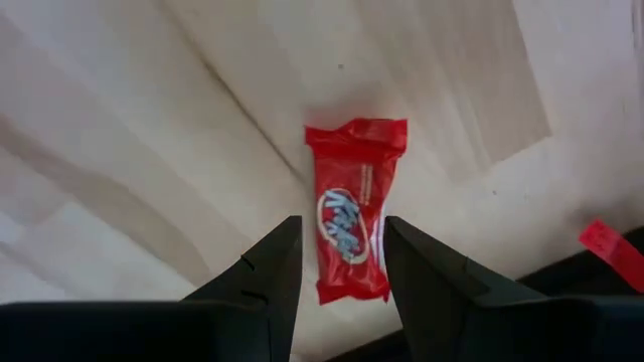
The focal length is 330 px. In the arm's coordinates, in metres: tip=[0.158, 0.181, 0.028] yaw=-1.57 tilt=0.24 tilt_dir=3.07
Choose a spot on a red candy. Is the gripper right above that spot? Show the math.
Red candy: at (358, 150)
Spot straight below the gripper: (349, 195)
Gap right in the image ≈ 0.003 m
Gap up in the image ≈ 0.018 m
Image right, in the arm's axes = (cos(yaw), sin(yaw)) = (cos(-1.57), sin(-1.57)) = (0.001, -1.000)
Image up, in the arm's axes = (-sin(yaw), cos(yaw)) = (1.000, 0.001)
Move = gap right · image right + gap up · image up = 0.003 · (0.001, -1.000) + 0.018 · (1.000, 0.001) = (0.018, -0.003) m
Target = tip + move = (0.158, 0.181) + (0.018, -0.003) = (0.176, 0.178) m
Length of the move = √(0.018² + (-0.003)²) = 0.018 m
Lined up (within 0.02 m)? 0.018 < 0.02, so yes
